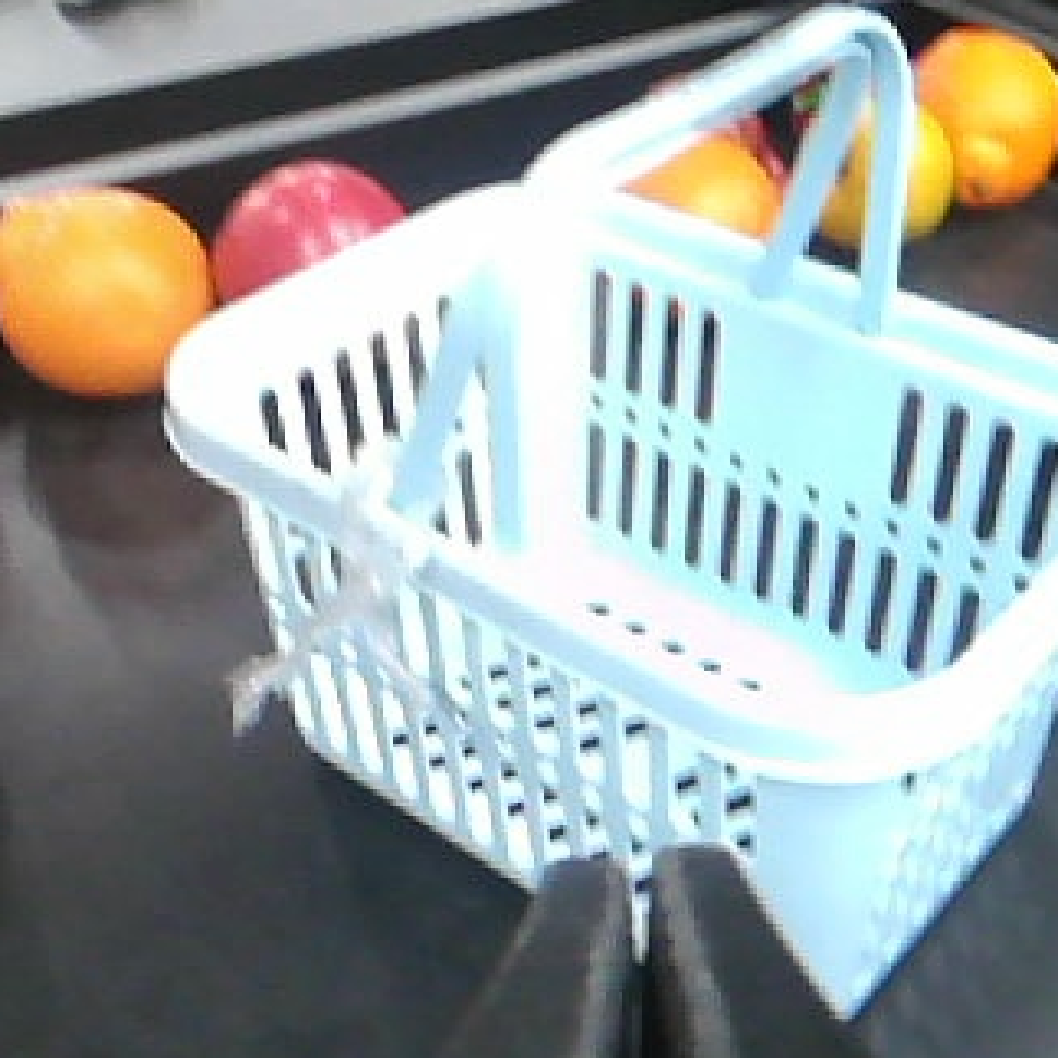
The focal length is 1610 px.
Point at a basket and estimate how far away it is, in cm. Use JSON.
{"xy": [666, 529], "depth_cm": 63.4}
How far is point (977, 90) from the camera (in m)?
0.880
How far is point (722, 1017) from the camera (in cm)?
9.1
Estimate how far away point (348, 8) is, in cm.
116.0
